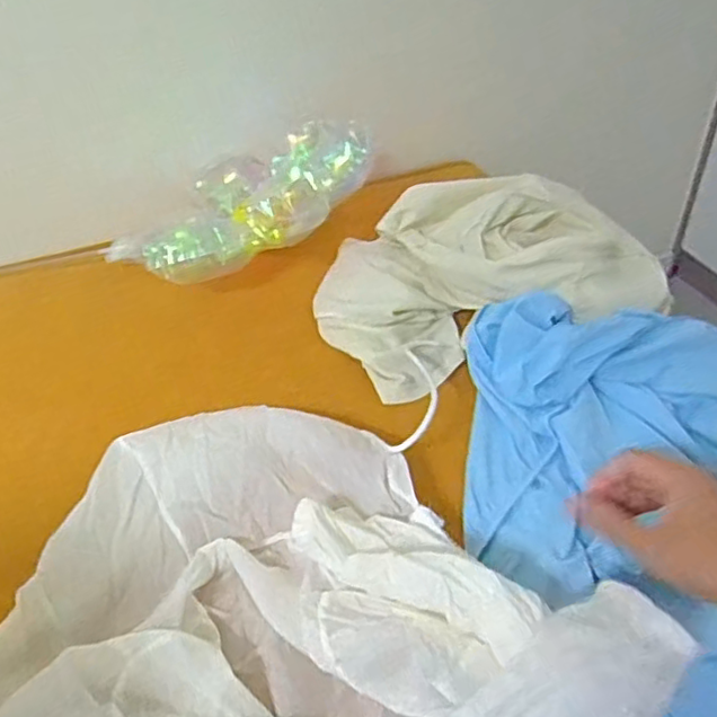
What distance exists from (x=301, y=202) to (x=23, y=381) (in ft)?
1.127

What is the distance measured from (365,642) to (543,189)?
0.511m

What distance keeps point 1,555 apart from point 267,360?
299mm

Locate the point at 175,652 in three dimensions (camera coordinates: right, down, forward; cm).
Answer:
(-12.3, 19.3, 47.7)

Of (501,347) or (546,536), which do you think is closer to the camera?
(546,536)

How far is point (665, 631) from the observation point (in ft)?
1.439

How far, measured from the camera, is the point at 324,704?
489 mm

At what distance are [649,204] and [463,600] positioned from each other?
111.6cm

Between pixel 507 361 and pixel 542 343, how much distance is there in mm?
36

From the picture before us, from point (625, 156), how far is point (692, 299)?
32.2 cm

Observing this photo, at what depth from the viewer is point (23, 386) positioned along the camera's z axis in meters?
0.700

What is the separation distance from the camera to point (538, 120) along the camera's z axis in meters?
1.377

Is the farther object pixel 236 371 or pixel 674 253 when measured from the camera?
pixel 674 253

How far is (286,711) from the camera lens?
1.595 ft

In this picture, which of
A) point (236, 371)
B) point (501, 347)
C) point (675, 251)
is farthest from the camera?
point (675, 251)

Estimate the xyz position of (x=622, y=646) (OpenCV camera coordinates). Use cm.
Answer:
(15.3, 16.6, 43.6)

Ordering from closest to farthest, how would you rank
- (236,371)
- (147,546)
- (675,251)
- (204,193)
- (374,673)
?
(374,673) < (147,546) < (236,371) < (204,193) < (675,251)

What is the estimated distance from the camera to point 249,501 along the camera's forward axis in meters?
0.573

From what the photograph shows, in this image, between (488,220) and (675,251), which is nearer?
(488,220)

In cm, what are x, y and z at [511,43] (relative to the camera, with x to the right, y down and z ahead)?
(29.0, -60.1, 129.6)

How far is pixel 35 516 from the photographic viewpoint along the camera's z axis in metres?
0.610

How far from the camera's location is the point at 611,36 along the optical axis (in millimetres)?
1179

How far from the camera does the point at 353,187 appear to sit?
0.745 meters
